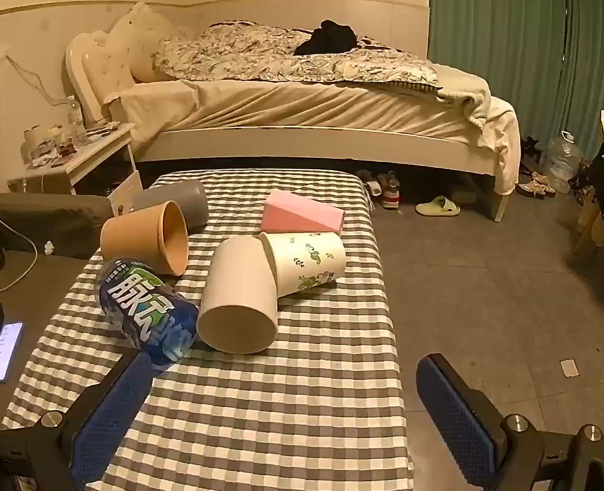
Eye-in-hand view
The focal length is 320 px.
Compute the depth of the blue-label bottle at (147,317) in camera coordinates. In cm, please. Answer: Approximately 23.3 centimeters
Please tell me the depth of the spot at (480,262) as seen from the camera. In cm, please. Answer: Approximately 119.0 centimeters
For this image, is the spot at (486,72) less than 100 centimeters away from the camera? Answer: No
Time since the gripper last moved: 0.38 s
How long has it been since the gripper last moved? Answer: It has been 0.38 s since the gripper last moved.
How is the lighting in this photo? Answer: The room is lit by a warm, slightly dim indoor light.
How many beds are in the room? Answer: Just one
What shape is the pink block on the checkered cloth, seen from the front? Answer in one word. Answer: Rectangular
